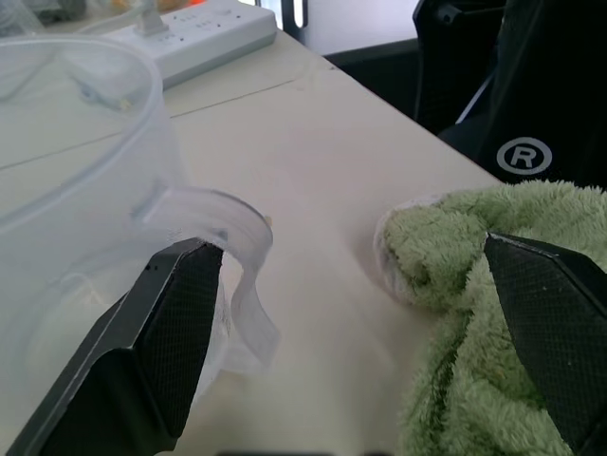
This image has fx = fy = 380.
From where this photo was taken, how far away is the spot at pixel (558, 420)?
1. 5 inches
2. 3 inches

2.

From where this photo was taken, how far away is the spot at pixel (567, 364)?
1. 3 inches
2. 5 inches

1.

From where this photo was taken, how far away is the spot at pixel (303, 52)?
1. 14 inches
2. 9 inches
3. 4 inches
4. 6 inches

1.

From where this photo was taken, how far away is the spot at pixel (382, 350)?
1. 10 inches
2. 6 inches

2.

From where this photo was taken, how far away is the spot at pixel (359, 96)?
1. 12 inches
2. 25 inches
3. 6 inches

1.

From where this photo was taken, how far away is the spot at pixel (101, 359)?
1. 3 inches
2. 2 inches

2.

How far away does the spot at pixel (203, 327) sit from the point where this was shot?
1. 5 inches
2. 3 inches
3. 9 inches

2.

